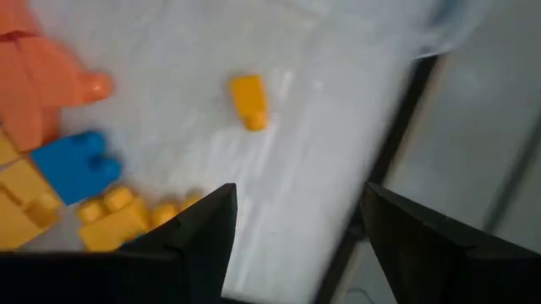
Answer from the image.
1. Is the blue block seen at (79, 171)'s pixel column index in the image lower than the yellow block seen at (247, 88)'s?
Yes
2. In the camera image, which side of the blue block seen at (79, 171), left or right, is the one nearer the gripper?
Right
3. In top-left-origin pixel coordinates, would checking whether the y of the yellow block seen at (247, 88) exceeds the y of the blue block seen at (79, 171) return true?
No
